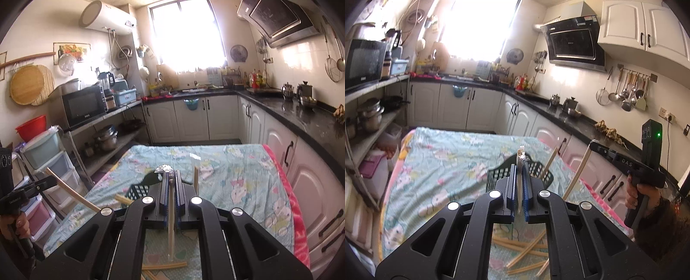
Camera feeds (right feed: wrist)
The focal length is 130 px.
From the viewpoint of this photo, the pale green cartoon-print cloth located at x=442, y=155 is 18 inches away.
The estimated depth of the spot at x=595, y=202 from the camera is 18 inches.
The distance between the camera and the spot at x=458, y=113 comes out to 62 inches.
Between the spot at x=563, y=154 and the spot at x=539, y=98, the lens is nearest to the spot at x=563, y=154.
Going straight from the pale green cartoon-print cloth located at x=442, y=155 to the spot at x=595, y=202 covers 26 inches.
